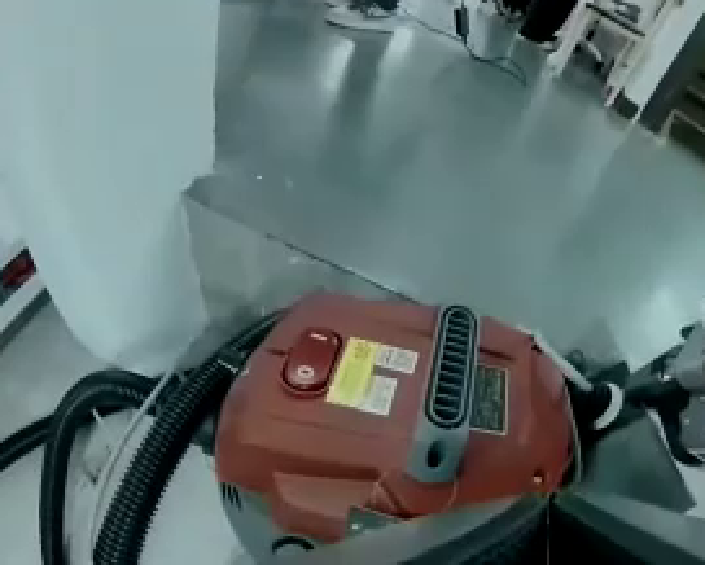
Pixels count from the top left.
The nearer to the camera, of pixel (309, 467) and pixel (374, 169), is pixel (309, 467).
The nearer to the camera, of the red vacuum cleaner at (387, 421) and pixel (584, 257), is the red vacuum cleaner at (387, 421).
The nearer to the camera, of pixel (185, 193) and pixel (377, 1), is pixel (185, 193).
The nearer to the camera, of pixel (478, 50) and pixel (203, 229), is pixel (203, 229).
Taking depth into account, pixel (478, 50) and the red vacuum cleaner at (387, 421) are 191 cm apart.
The distance separating pixel (374, 169) and pixel (309, 467) is roughly 63 cm.
